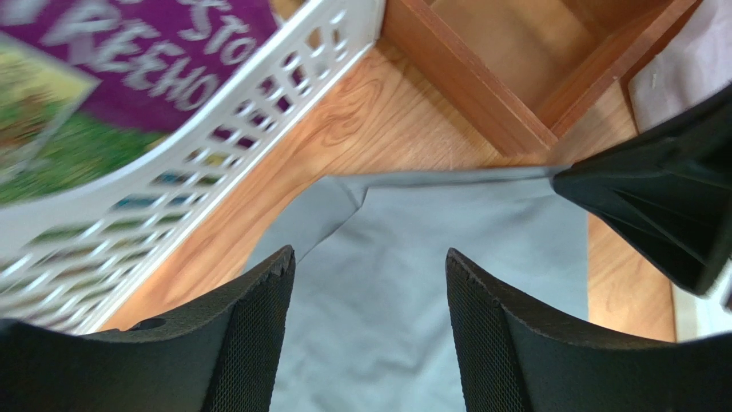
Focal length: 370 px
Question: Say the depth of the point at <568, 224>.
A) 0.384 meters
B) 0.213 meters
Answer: B

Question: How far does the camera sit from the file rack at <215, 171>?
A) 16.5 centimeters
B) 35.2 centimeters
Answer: A

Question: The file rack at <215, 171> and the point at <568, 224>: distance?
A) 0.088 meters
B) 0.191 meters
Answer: B

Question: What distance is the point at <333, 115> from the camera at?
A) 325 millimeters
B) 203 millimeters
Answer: B

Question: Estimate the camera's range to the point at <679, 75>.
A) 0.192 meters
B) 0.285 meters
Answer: A

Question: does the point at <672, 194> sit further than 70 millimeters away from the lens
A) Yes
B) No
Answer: A

